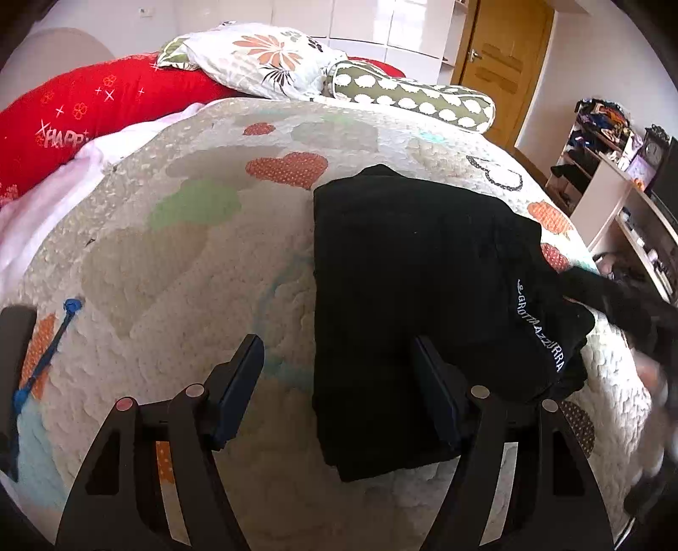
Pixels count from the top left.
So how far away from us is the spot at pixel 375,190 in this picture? 17.1 centimeters
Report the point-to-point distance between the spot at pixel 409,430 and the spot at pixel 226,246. 16.6 centimeters
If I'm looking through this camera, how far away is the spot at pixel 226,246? 18.0 centimeters
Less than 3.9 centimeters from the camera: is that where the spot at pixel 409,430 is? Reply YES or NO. NO
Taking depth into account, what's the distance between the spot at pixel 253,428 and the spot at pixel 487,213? 20.2 centimeters
